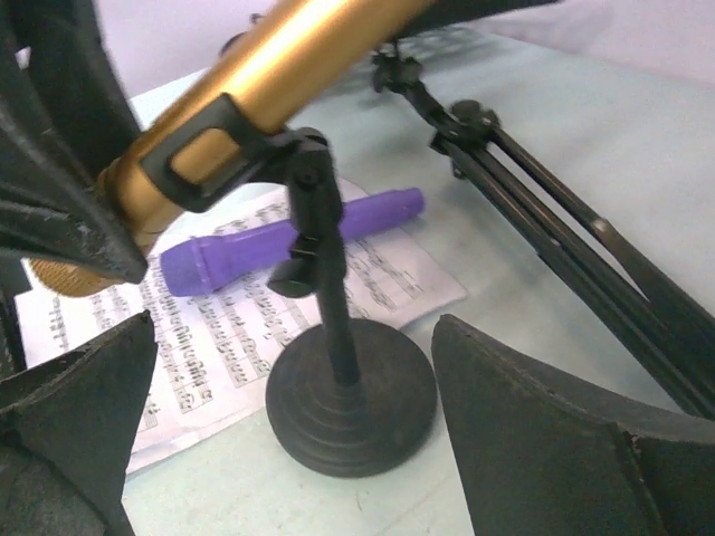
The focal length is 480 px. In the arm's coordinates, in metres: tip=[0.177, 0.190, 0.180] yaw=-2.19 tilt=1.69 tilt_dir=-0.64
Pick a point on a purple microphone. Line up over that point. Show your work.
Purple microphone: at (209, 259)
Spot straight below the gripper: (339, 518)
Error right in the image: about -0.085 m
Error up in the image: about 0.176 m
Image right, in the arm's axes = (cos(yaw), sin(yaw)) = (cos(-2.19), sin(-2.19)) = (-0.580, -0.814)
Image up, in the arm's axes = (-sin(yaw), cos(yaw)) = (0.814, -0.580)
Move = error right * image right + error up * image up = -0.085 * (-0.580, -0.814) + 0.176 * (0.814, -0.580) = (0.193, -0.033) m
Goal = tip + move = (0.177, 0.190) + (0.193, -0.033) = (0.370, 0.157) m
Distance to move = sqrt(0.193^2 + (-0.033)^2) = 0.196 m
Lined up to begin with (within 0.02 m)? 0.196 >= 0.02, so no
